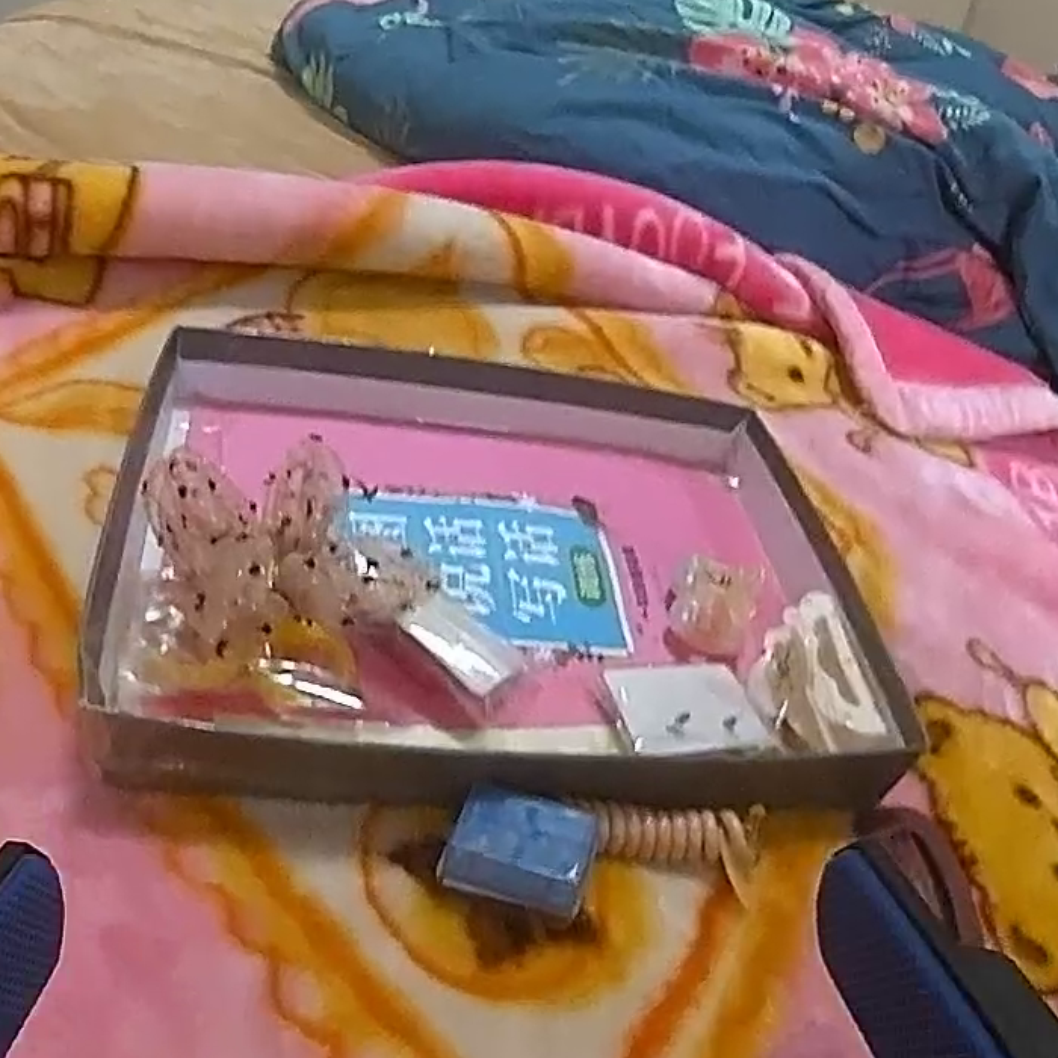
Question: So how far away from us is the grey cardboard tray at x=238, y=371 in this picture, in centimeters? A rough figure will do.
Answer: Estimated at 43 cm.

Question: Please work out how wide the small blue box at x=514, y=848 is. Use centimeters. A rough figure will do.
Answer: About 4 cm, judging by the image.

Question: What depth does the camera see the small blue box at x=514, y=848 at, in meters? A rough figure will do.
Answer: Roughly 0.27 m from the viewpoint.

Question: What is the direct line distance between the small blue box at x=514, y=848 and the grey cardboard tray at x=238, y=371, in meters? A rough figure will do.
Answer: Approximately 0.27 m.

